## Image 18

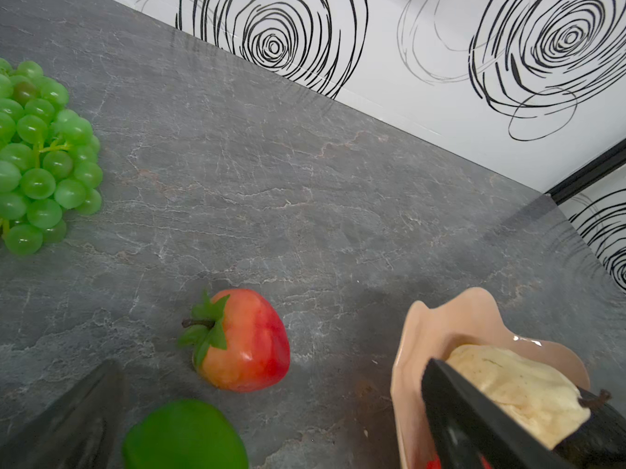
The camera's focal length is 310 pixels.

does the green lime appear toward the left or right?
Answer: Left.
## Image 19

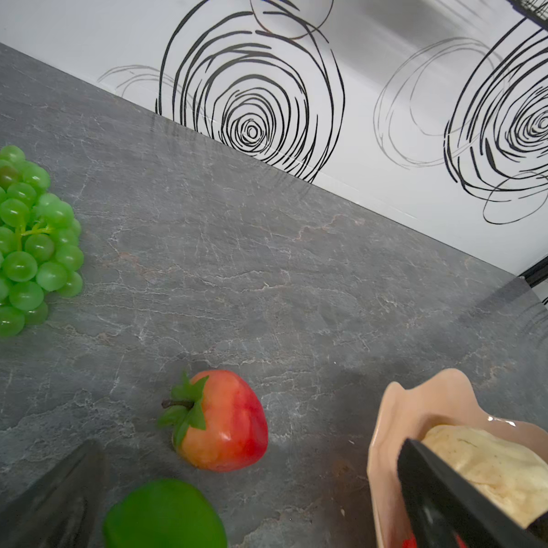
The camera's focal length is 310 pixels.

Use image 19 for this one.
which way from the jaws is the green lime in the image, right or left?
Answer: Left.
